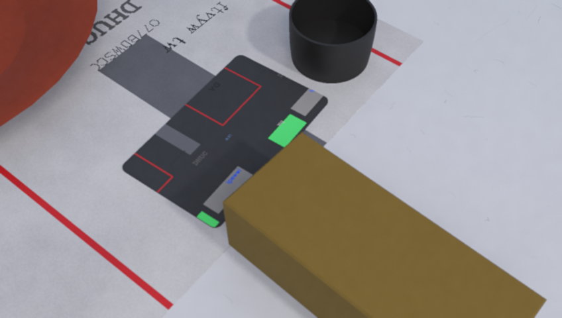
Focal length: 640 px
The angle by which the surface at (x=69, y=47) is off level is 20°.
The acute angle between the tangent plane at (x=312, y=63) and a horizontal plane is 87°.
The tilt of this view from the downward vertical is 37°.
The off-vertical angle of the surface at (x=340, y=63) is 3°.
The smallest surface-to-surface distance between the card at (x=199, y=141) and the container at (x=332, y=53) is 0.6 cm.
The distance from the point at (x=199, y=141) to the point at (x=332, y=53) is 7.2 cm.
